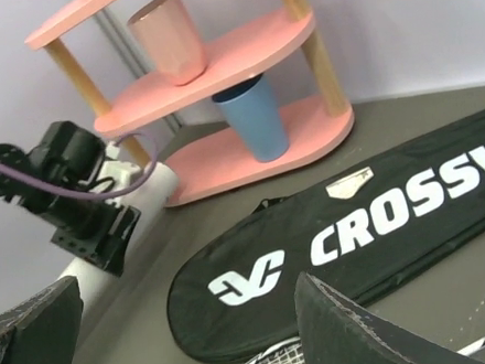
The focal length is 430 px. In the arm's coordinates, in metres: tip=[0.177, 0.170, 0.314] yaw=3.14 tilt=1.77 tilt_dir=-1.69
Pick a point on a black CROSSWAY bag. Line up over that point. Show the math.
Black CROSSWAY bag: pixel (377, 233)
Spot straight below the gripper: below the picture
Gap right in the picture ≈ 0.086 m
Gap up in the picture ≈ 0.295 m
Picture right, in the arm's axes = (cos(yaw), sin(yaw)) = (cos(3.14), sin(3.14)) = (-1.000, 0.002)
Picture up, in the arm's axes = (-sin(yaw), cos(yaw)) = (-0.002, -1.000)
Move = gap right × picture right + gap up × picture up = 0.086 × (-1.000, 0.002) + 0.295 × (-0.002, -1.000) = (-0.087, -0.295) m
Goal = tip + move = (0.177, 0.170) + (-0.087, -0.295) = (0.090, -0.125) m
Length of the move = √((-0.087)² + (-0.295)²) = 0.308 m
Lined up already (within 0.02 m)? 0.308 ≥ 0.02, so no
